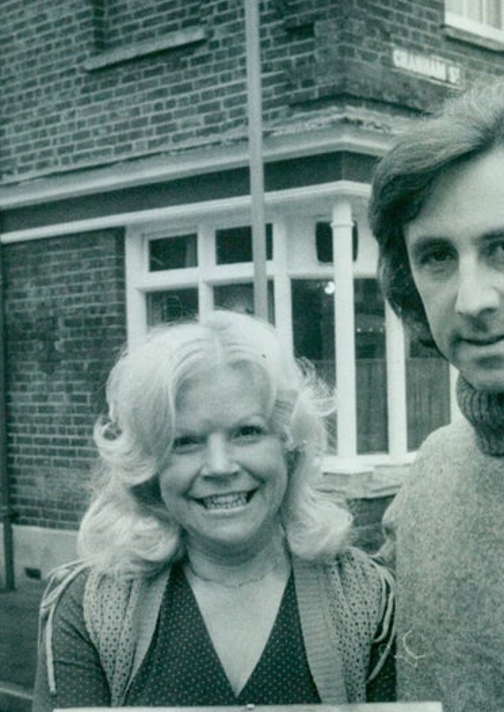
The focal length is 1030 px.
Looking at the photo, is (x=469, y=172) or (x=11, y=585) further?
(x=11, y=585)

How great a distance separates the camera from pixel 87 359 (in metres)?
2.63

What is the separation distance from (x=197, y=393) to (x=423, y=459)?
0.33 meters

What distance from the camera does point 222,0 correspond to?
2.34m

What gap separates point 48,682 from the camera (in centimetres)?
130

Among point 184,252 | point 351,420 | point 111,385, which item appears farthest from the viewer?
point 184,252

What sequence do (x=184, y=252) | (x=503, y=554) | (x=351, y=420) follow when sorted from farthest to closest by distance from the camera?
1. (x=184, y=252)
2. (x=351, y=420)
3. (x=503, y=554)

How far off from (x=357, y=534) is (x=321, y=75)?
3.91 ft

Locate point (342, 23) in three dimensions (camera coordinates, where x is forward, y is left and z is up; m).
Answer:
(2.31, -0.20, 0.74)

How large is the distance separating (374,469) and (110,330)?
0.85 m

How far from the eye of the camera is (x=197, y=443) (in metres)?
1.29

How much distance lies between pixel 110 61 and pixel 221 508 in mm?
1529

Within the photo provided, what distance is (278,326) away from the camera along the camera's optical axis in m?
2.15

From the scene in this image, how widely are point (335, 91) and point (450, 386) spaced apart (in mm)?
686

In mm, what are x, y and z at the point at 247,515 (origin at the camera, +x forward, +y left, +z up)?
(1287, 6, -200)

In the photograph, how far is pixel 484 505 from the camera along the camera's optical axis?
3.95 feet

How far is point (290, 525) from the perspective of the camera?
4.37ft

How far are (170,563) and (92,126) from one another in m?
1.60

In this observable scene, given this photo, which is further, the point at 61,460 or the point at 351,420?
the point at 61,460

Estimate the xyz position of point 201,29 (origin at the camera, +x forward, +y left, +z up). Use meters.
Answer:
(2.36, 0.11, 0.74)

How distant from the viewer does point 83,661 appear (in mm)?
1270

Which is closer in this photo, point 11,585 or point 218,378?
point 218,378

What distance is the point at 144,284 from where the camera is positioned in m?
2.51
